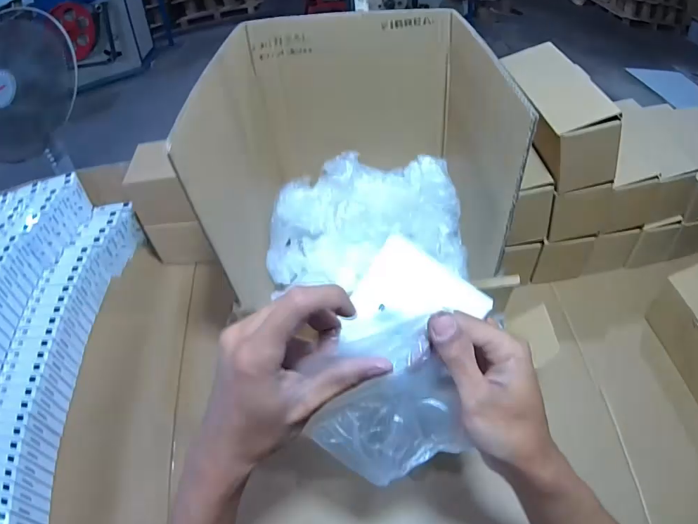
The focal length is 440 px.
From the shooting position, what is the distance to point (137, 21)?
3.870m

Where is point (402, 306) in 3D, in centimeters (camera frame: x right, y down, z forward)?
(3.7, 3.1, 29.7)

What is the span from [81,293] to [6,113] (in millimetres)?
716

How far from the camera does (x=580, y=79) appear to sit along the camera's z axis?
465 millimetres

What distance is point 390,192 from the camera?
26.82 inches

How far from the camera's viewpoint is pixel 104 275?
70.9 cm

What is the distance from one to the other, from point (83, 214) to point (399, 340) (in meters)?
0.712

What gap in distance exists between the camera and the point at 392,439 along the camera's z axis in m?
0.282

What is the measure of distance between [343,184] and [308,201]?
6.0cm

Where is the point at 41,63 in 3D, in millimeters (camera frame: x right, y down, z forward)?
(-858, -528, 876)

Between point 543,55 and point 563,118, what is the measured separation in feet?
0.475

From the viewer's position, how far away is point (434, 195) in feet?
2.098

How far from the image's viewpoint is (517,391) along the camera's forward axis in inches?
9.58

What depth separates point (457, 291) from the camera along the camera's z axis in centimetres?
29.6

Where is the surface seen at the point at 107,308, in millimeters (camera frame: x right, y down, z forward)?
(-429, 86, 684)

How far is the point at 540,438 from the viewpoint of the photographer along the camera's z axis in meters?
0.241

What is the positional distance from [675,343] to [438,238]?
40.7 cm
